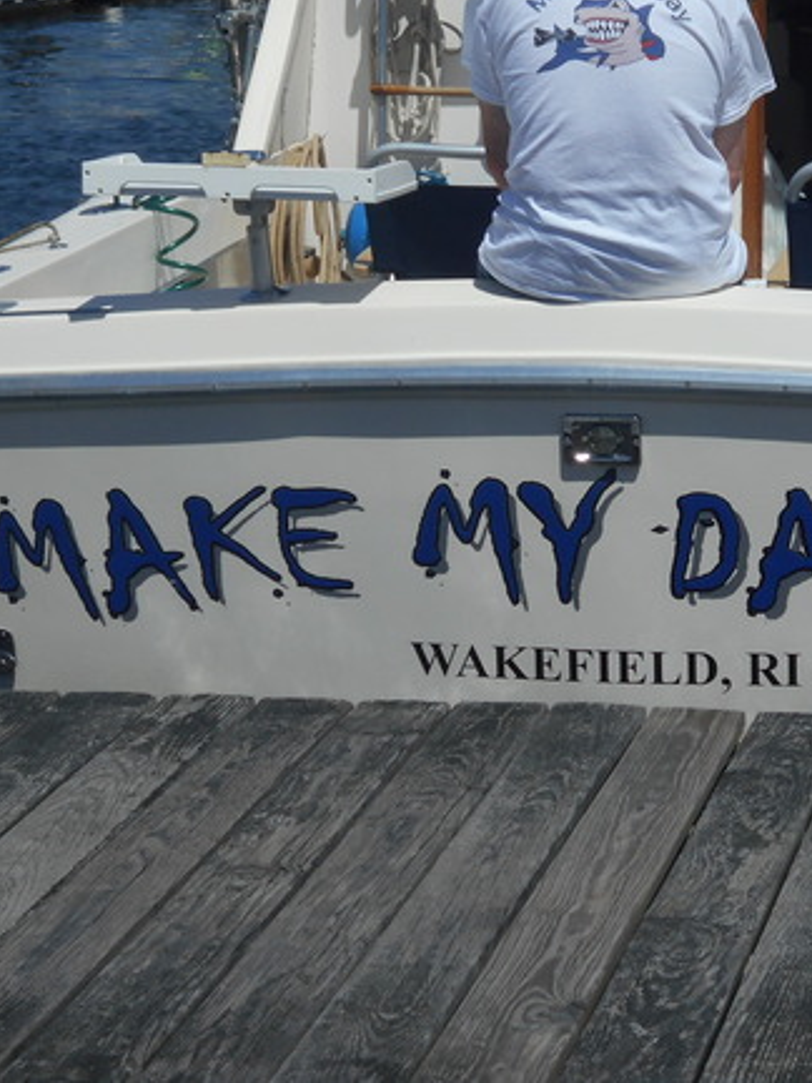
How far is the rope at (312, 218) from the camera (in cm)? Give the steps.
Edges: (310, 135), (317, 284)
Actual span ≈ 31.5 cm
Apparent span = √((317 - 310)² + (284 - 135)²) = 149 px
Focal length ≈ 3910 px
Depth = focal length × actual span / apparent span = 3910 × 31.5 / 149 = 826.6 cm
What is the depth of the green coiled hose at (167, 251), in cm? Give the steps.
Edges: (158, 195), (194, 288)
Actual span ≈ 18.2 cm
Apparent span = √((194 - 158)² + (288 - 195)²) = 100 px
Depth = focal length × actual span / apparent span = 3910 × 18.2 / 100 = 711.6 cm
